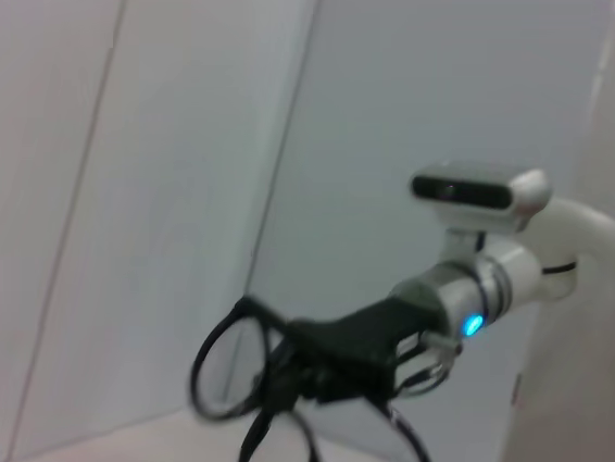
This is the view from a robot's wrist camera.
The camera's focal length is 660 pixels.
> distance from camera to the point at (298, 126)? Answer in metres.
Somewhere near 0.936 metres.
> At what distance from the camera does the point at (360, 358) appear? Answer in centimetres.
Its depth is about 41.1 centimetres.
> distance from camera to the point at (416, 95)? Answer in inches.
About 35.1 inches from the camera.
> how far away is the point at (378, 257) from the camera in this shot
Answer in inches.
Around 34.7 inches.
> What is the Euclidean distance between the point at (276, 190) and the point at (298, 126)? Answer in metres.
Close to 0.096 metres.
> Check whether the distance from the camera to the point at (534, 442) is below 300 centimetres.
Yes.
